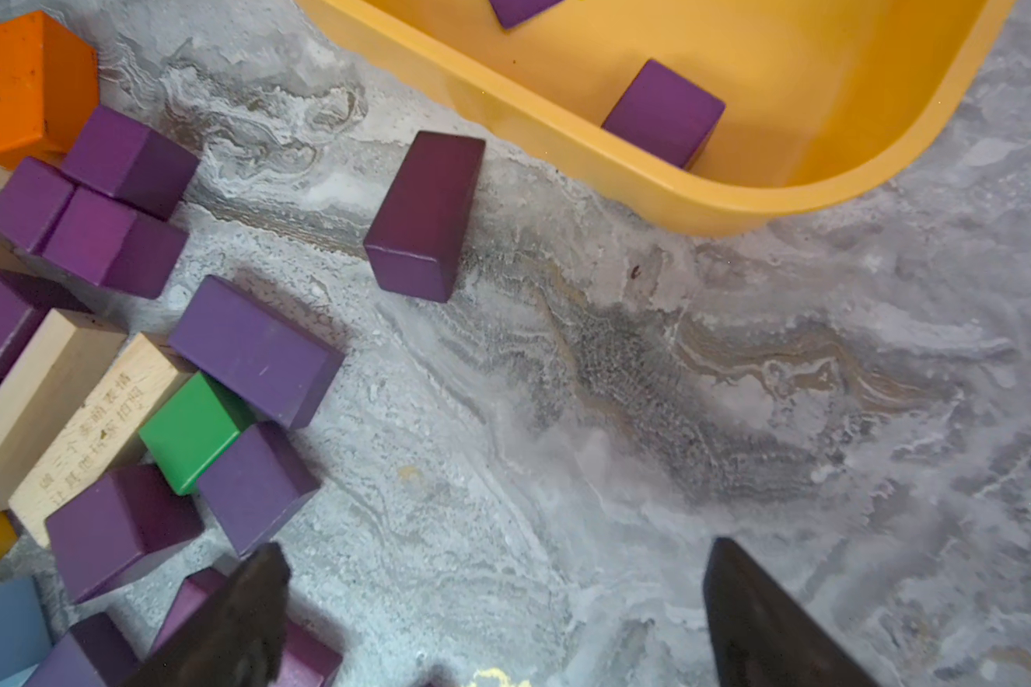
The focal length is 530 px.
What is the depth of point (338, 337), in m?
0.207
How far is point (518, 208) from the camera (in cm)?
20.6
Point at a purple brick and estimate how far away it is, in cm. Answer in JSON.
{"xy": [246, 345], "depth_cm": 19.6}
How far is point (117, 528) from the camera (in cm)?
17.3
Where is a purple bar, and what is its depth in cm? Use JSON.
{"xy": [417, 235], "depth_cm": 18.7}
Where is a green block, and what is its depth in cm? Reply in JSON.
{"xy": [199, 423], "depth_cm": 19.2}
